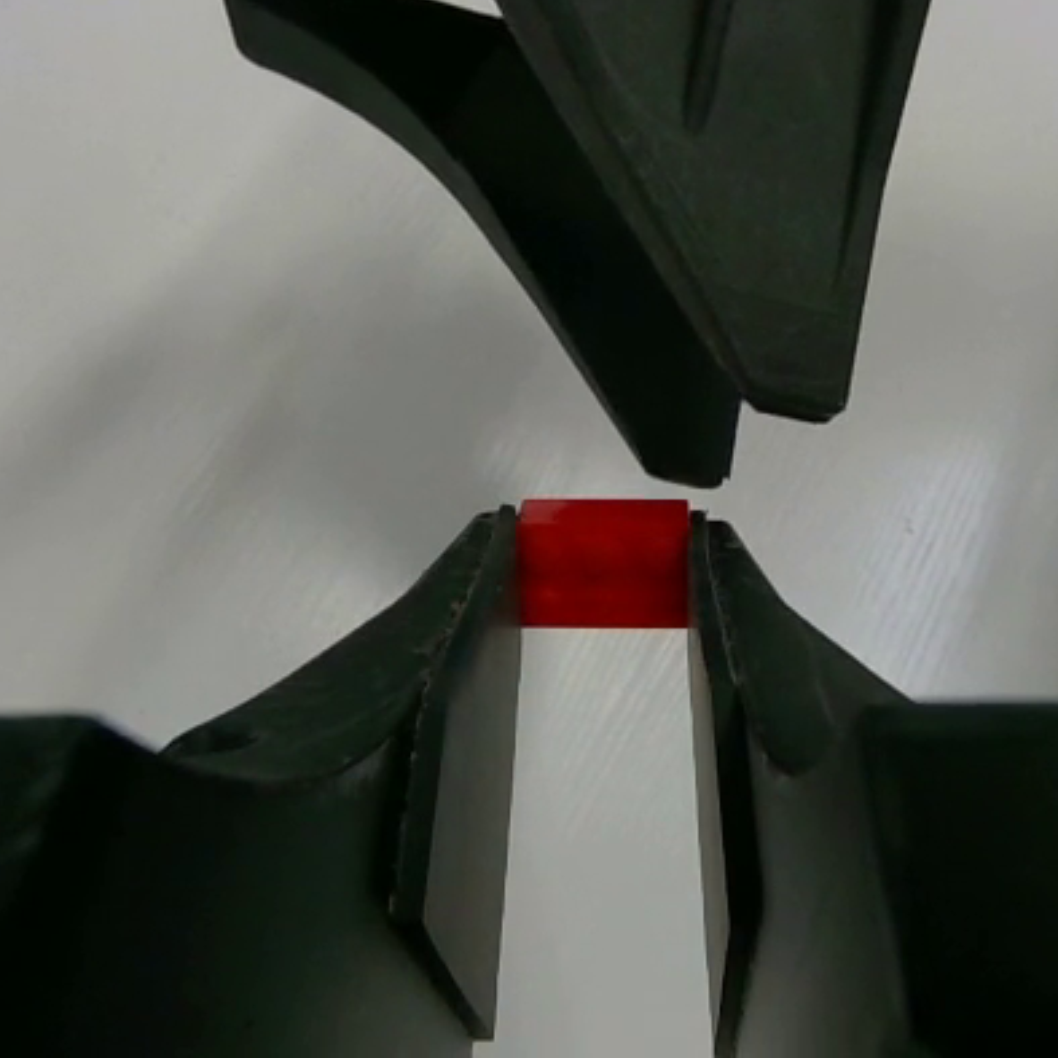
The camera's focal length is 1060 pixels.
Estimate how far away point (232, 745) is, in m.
0.071
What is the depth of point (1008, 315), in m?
0.427
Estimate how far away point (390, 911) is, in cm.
6.9
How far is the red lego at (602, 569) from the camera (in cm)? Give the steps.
Physical span ≈ 1.7 cm
Edge pixels: (602, 500), (602, 627)
Span in the image = 627 - 500 = 127 px
Depth = focal length · physical span / span in the image = 1060 · 1.7 / 127 = 14.2 cm
